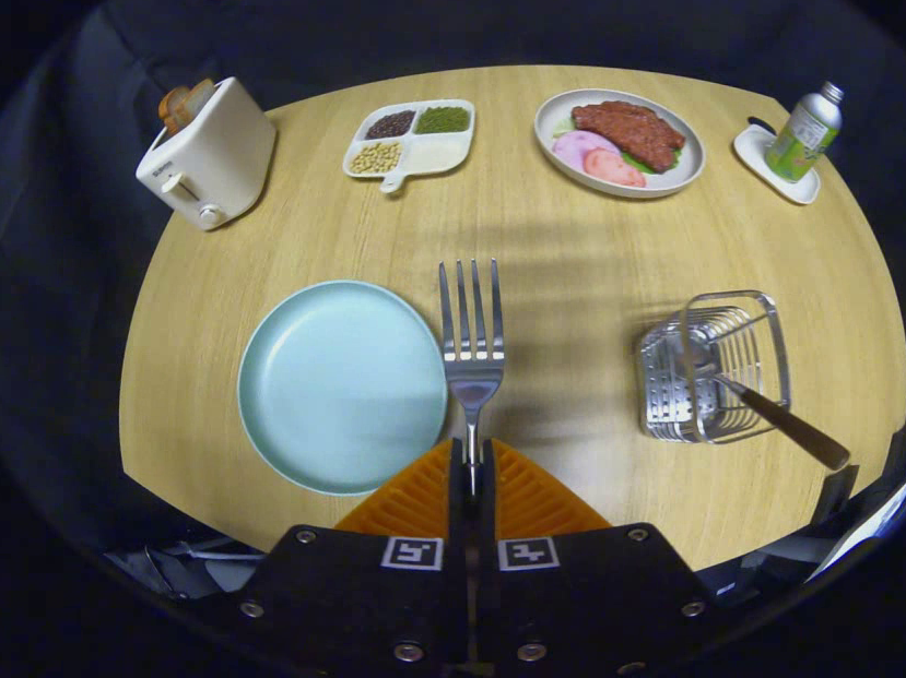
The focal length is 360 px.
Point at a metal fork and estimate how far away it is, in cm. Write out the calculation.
Pixel: (472, 359)
Endpoints: (447, 382), (501, 378)
Apparent size = sqrt((501 - 447)**2 + (382 - 378)**2) = 54 px
Actual size ~ 2.3 cm
Depth = focal length * actual size / apparent size = 360 * 2.3 / 54 = 15.3 cm
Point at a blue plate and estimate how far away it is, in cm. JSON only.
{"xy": [341, 373], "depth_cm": 29.2}
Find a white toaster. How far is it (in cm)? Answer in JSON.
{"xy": [200, 168], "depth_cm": 30.5}
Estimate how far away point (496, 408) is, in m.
0.27
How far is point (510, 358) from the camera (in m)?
0.29
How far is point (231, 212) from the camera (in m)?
0.39
